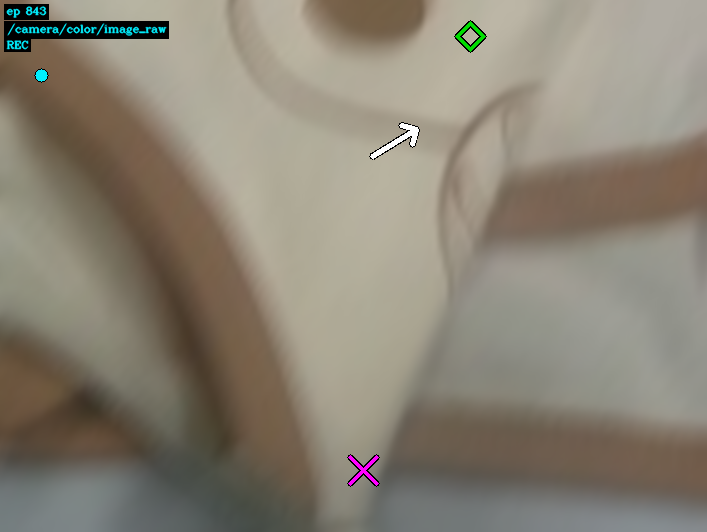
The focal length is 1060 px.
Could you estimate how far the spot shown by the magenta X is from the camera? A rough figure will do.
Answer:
roughly 0.15 metres
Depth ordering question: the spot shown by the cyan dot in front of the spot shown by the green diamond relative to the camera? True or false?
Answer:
true
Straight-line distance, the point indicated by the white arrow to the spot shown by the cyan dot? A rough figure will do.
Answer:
roughly 0.06 metres
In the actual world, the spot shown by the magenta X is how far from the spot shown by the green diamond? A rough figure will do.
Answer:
roughly 0.07 metres
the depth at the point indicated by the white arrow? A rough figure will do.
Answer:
roughly 0.16 metres
